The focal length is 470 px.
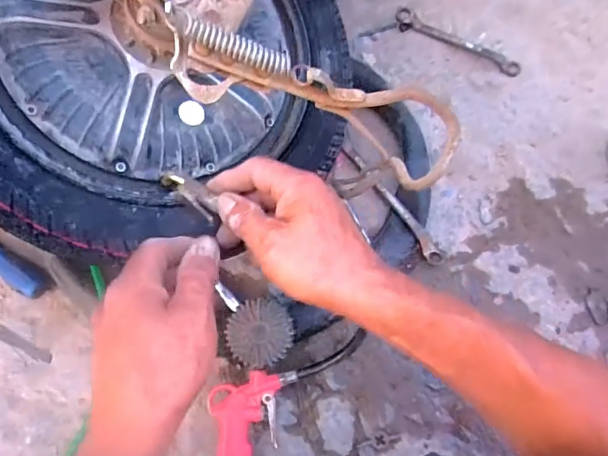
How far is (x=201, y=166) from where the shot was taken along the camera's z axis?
38.3 centimetres

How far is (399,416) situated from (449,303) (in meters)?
0.29

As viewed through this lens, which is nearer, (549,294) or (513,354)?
(513,354)

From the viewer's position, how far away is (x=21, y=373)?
20.90 inches

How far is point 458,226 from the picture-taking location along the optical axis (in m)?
0.58

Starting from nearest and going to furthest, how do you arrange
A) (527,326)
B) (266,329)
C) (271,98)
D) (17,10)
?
1. (17,10)
2. (271,98)
3. (266,329)
4. (527,326)

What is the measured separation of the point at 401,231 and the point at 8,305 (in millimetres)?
465

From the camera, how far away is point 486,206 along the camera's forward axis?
590 millimetres

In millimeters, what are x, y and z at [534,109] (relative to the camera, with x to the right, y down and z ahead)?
(307, -158, 626)

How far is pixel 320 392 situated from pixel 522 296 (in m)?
0.27

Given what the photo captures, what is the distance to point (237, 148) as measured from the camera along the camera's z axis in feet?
1.30

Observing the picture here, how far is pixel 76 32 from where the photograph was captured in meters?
0.34

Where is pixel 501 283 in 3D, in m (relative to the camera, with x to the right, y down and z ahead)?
(0.238, 0.067, 0.563)

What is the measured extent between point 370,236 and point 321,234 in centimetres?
28.0

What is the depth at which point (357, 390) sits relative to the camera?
0.52 metres

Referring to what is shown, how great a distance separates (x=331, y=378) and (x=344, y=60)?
0.34 m

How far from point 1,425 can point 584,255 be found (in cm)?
69.9

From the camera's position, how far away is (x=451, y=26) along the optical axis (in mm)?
656

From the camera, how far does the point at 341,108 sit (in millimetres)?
352

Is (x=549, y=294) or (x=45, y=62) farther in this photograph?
(x=549, y=294)

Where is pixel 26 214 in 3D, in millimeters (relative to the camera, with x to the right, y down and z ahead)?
(-190, -9, 329)

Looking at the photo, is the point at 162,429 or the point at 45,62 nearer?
the point at 162,429

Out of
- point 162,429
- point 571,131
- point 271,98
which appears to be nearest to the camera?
point 162,429
